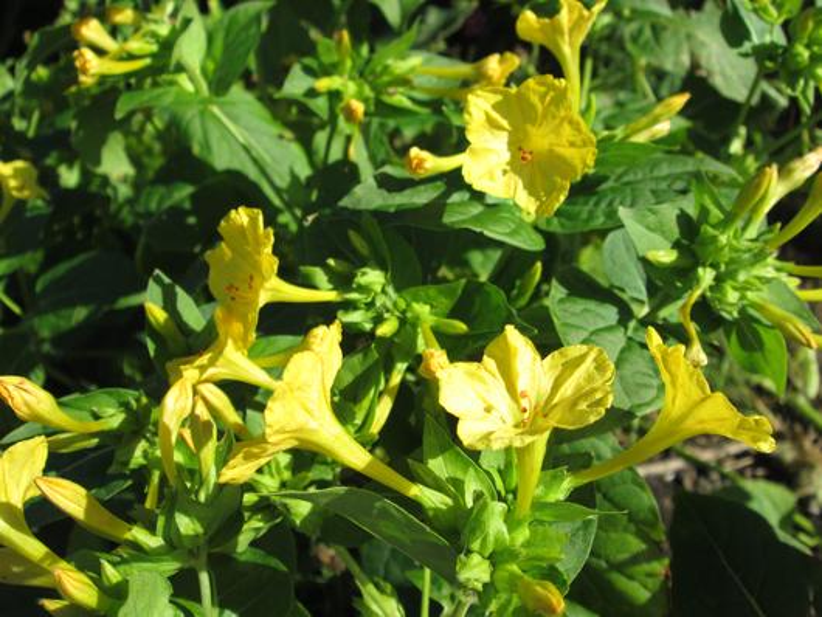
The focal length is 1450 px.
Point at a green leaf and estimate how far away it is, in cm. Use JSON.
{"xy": [231, 137], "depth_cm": 39.4}
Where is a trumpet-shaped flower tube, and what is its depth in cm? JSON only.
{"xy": [684, 414], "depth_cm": 27.7}
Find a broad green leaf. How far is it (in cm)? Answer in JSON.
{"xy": [385, 524], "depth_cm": 27.7}
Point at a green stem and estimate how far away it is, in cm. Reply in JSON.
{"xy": [746, 104], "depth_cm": 40.0}
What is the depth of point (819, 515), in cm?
50.2
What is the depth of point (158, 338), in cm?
33.6
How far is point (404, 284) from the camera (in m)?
0.345
